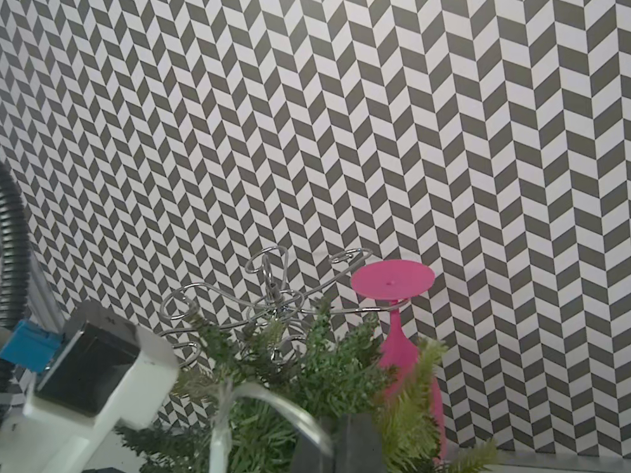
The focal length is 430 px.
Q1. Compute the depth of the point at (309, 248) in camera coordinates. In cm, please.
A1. 57.5 cm from the camera.

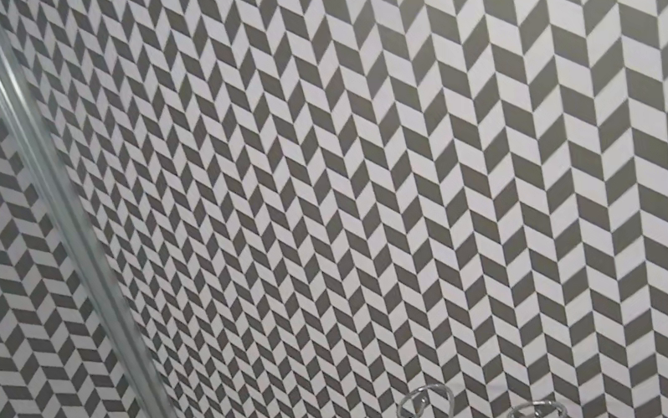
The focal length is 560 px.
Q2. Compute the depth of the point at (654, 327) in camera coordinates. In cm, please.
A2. 41.2 cm from the camera.

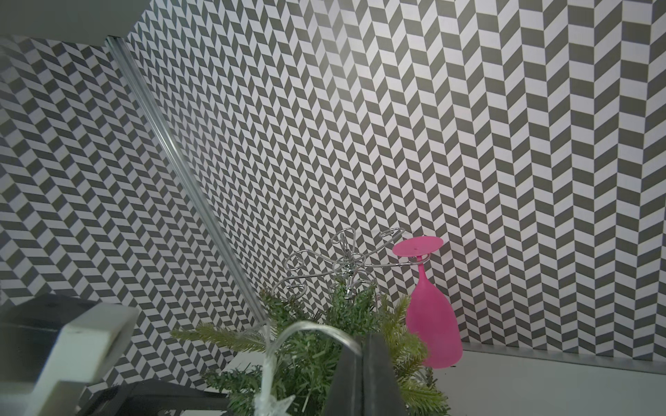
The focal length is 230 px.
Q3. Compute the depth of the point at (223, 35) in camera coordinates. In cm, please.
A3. 50.5 cm from the camera.

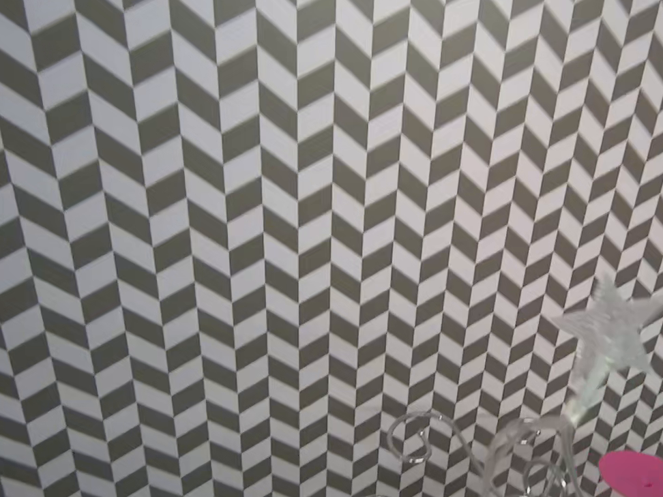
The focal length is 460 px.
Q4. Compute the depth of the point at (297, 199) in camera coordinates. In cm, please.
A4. 38.2 cm from the camera.

